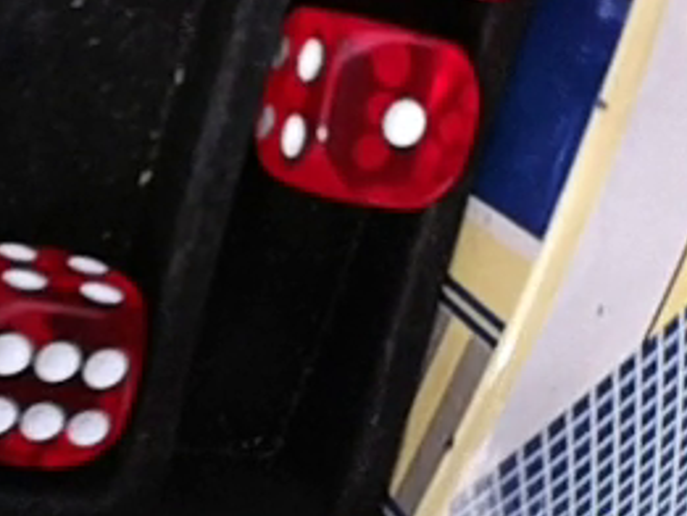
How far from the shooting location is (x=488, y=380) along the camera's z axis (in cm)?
8.6

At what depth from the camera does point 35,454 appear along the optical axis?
0.240 ft

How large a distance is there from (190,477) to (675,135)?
60mm

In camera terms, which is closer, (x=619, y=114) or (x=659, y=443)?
(x=619, y=114)

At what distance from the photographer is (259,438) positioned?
0.10m

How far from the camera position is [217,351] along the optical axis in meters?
0.09

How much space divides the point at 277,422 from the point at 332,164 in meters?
0.04

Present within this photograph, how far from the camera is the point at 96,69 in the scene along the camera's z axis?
0.257 ft

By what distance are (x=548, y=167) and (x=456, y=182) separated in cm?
1.0

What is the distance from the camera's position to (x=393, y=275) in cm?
9.2

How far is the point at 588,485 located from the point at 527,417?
0.02 meters

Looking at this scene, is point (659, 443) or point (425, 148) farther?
point (659, 443)

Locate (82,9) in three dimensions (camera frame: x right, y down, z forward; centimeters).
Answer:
(-2.3, -2.3, 7.6)

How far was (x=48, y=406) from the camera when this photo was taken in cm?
7.2

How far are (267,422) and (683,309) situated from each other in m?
0.05

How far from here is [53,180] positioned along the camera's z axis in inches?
3.15

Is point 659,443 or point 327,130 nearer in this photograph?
point 327,130

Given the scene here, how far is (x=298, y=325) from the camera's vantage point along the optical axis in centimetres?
9.7

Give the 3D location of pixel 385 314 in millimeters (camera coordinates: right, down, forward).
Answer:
(4, 6, 92)

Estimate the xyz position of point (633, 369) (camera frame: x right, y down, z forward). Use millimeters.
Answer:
(31, 12, 92)
